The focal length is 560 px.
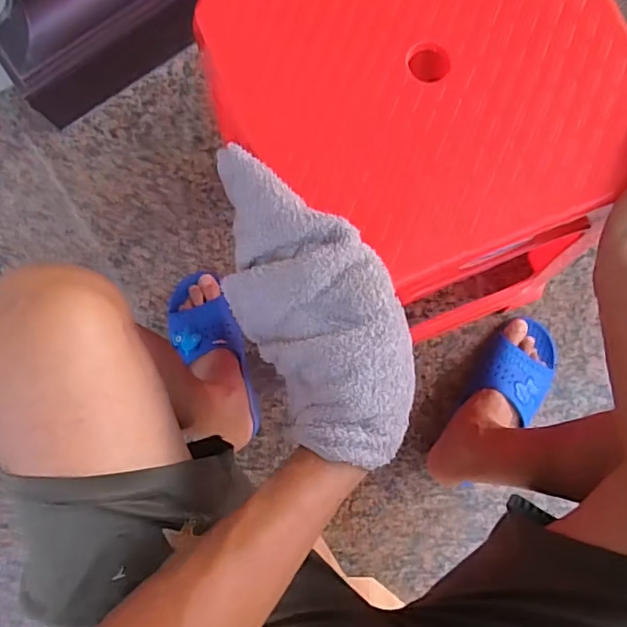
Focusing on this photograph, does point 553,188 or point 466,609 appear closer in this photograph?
point 553,188

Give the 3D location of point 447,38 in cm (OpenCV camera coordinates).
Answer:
(9.8, -20.0, 40.8)

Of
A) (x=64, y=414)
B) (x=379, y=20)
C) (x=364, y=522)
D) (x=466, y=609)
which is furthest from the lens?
(x=364, y=522)

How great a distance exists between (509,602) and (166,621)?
279 millimetres

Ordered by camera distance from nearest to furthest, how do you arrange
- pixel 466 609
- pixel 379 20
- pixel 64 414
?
pixel 64 414
pixel 379 20
pixel 466 609

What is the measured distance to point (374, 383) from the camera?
375 mm

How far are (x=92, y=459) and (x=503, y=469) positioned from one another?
1.463 ft

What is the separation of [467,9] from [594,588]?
43.8 centimetres

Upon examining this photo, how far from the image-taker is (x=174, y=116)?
884mm

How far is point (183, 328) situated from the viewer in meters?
0.806

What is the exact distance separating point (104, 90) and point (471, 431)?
2.453ft

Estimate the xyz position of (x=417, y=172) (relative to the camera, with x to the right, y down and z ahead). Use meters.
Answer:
(0.075, -0.101, 0.402)

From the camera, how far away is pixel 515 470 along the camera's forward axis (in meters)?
0.604

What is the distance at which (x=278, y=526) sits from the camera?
366mm

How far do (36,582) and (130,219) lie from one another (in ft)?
1.931

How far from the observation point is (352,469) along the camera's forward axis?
0.382 m

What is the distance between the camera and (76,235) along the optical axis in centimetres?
87.7

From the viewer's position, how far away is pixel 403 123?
40.7cm

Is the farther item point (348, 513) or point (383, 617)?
point (348, 513)

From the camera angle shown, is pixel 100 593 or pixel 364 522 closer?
pixel 100 593

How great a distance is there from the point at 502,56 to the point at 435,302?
1.559 feet

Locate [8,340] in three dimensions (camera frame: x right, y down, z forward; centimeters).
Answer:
(-19.7, 1.7, 36.1)

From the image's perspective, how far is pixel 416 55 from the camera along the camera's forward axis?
0.409 m
